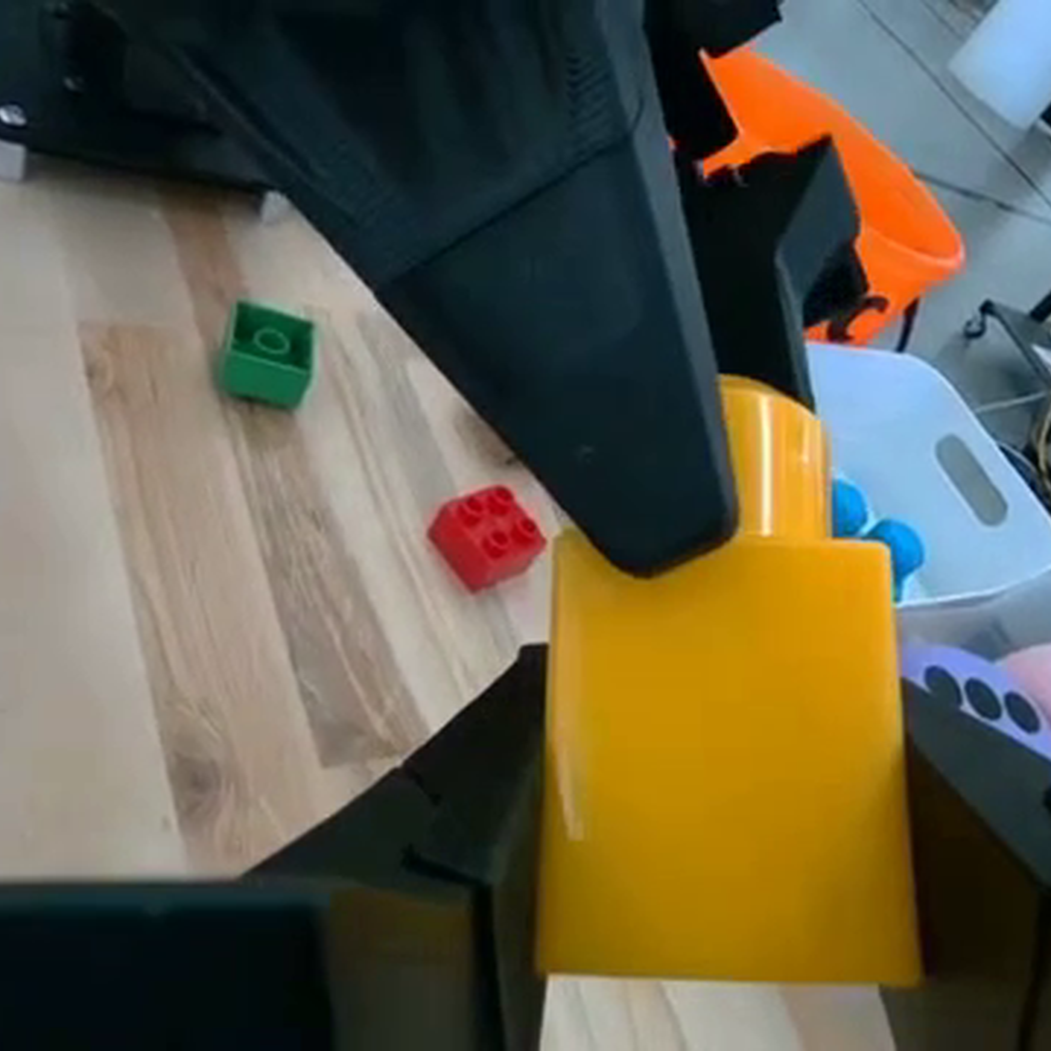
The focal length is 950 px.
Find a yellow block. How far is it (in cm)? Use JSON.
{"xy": [722, 833], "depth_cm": 7.9}
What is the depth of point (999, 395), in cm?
319.6
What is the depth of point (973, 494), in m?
0.512
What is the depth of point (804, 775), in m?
0.080
